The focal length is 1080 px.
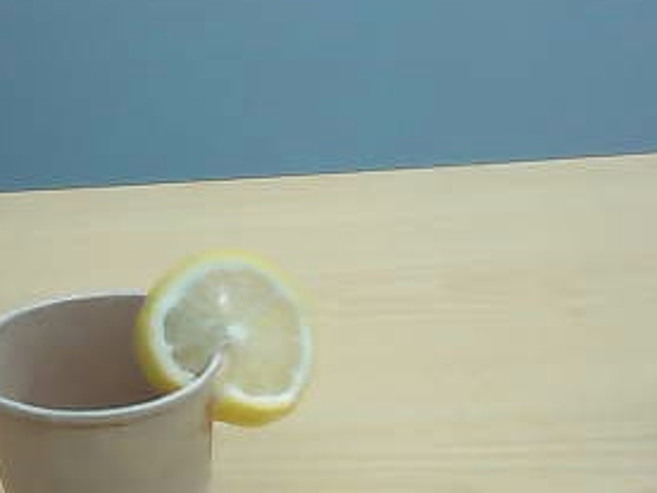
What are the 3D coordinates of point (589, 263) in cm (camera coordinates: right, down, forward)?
(14.0, 1.0, 59.3)

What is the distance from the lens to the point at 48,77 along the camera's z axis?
0.690 meters

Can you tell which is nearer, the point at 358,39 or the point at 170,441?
the point at 170,441

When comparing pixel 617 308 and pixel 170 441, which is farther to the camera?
pixel 617 308

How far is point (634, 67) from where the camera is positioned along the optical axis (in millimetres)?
749

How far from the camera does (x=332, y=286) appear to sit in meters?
0.569

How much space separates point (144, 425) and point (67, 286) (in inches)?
12.14

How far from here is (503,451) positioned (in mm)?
424

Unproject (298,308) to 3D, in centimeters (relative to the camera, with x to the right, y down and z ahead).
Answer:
(-0.9, 1.8, 31.4)

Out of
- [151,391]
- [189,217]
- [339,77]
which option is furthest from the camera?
[339,77]

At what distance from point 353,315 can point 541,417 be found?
0.121 m

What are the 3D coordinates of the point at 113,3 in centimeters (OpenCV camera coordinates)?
(-13.4, -15.1, 68.0)

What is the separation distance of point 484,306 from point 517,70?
0.245 meters

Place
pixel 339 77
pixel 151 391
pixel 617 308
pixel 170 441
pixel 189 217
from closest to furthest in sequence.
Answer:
pixel 170 441
pixel 151 391
pixel 617 308
pixel 189 217
pixel 339 77

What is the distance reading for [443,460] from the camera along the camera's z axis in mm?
417

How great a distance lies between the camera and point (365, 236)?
63.3 centimetres

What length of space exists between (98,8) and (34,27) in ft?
0.137

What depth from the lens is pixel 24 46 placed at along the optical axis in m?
0.681

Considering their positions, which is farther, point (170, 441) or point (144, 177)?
point (144, 177)

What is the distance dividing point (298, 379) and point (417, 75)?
0.451 metres

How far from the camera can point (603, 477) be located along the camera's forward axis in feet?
1.335

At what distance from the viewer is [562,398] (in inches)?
18.11

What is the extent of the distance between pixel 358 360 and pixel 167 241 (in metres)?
0.182
